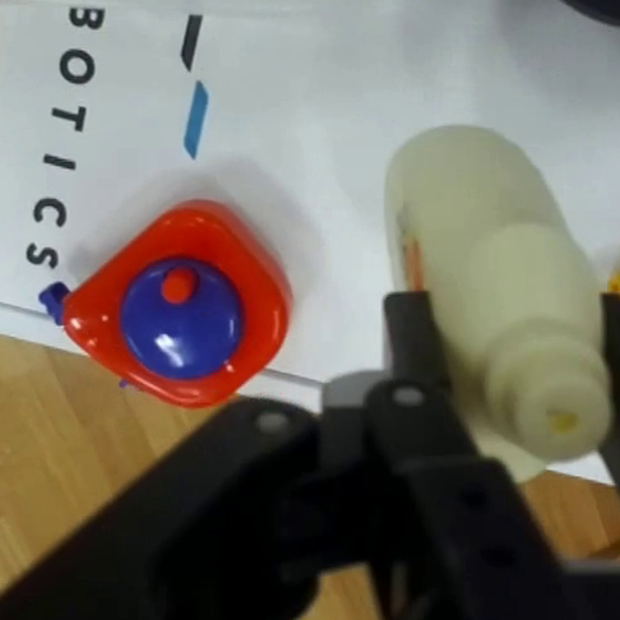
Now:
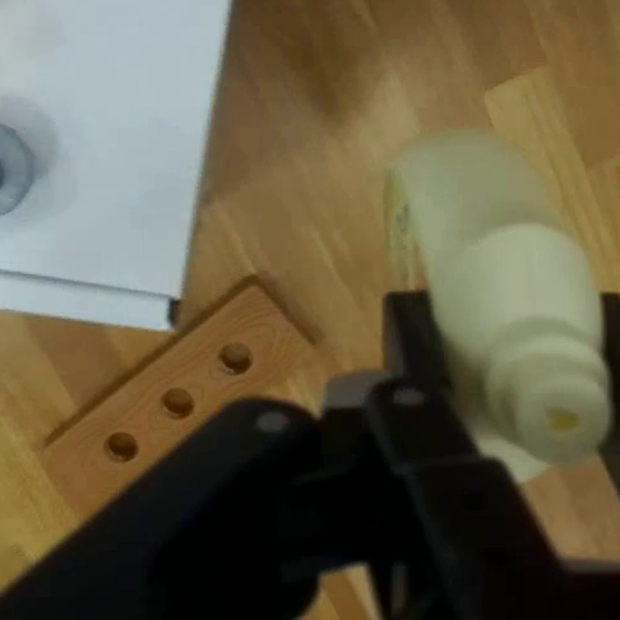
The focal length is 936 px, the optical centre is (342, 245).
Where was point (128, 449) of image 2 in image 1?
out of view
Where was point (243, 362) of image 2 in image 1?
out of view
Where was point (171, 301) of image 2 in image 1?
out of view
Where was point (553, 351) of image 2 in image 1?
moved
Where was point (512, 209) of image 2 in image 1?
moved
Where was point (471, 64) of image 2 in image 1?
out of view
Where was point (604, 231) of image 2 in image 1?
out of view
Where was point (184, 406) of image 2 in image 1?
out of view
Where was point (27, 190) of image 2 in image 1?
out of view
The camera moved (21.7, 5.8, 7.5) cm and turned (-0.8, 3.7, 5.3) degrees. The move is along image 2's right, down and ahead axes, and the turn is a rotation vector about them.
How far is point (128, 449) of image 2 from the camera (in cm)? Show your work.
Match in image 1: out of view, so can't triangulate
Depth by eye ≈ 38.5 cm
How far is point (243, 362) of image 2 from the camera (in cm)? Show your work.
Match in image 1: out of view, so can't triangulate
Depth by eye ≈ 37.3 cm
